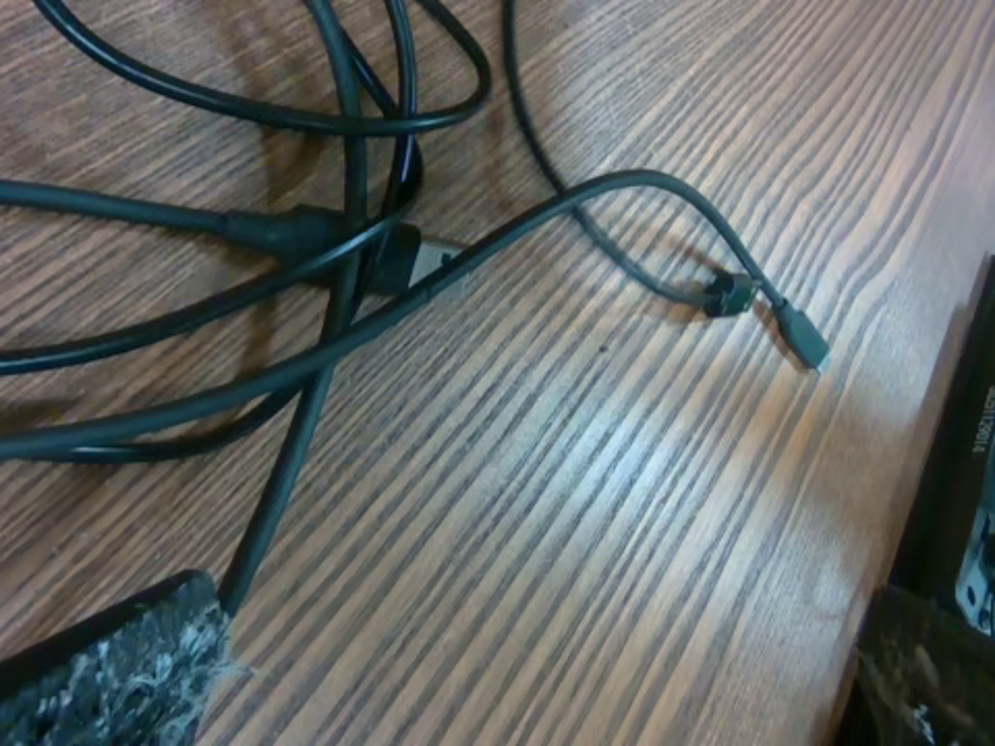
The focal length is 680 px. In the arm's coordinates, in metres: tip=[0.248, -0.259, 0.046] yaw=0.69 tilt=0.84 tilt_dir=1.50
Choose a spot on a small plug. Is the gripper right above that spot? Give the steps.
Small plug: at (805, 340)
Spot straight below the gripper: (365, 554)
Offset right in the picture ~ 0.176 m
Offset up in the picture ~ 0.066 m
Picture right, in the arm's axes = (cos(yaw), sin(yaw)) = (cos(0.69), sin(0.69)) = (0.771, 0.637)
Picture up, in the arm's axes = (-sin(yaw), cos(yaw)) = (-0.637, 0.771)
Move = offset right * picture right + offset up * picture up = 0.176 * (0.771, 0.637) + 0.066 * (-0.637, 0.771) = (0.094, 0.163) m
New position = tip + move = (0.248, -0.259) + (0.094, 0.163) = (0.342, -0.096) m
Length of the move = sqrt(0.094**2 + 0.163**2) = 0.188 m
Lined up (within 0.02 m)? 0.188 >= 0.02, so no
